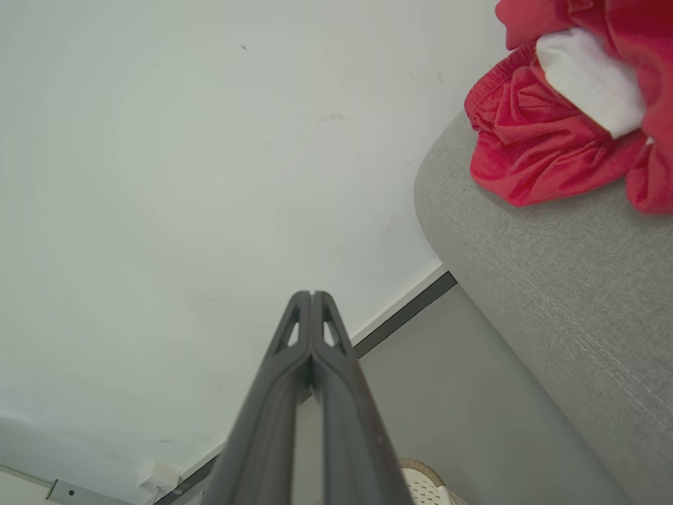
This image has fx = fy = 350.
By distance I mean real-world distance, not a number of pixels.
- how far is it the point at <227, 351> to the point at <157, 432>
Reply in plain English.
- I get 36.6 centimeters.
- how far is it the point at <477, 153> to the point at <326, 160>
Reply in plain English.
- I get 31.3 centimeters.
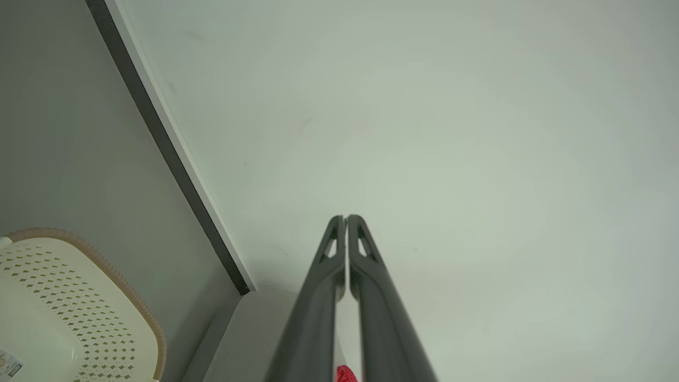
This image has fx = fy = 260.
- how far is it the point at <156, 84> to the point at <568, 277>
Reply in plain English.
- I get 123.0 centimeters.
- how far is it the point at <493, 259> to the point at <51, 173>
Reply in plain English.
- I get 101.7 centimeters.
